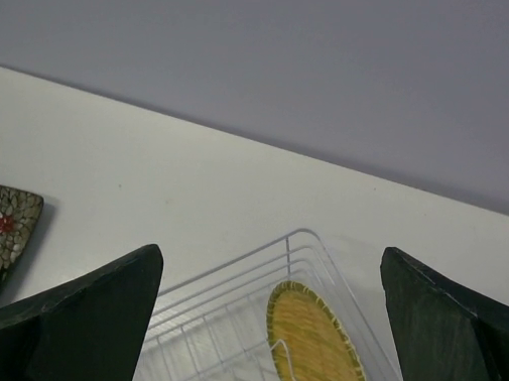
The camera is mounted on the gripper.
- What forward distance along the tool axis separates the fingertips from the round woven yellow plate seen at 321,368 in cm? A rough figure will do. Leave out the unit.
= 5
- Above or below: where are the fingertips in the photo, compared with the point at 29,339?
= above
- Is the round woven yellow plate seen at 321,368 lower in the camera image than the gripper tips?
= yes
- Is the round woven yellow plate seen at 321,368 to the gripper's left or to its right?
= right
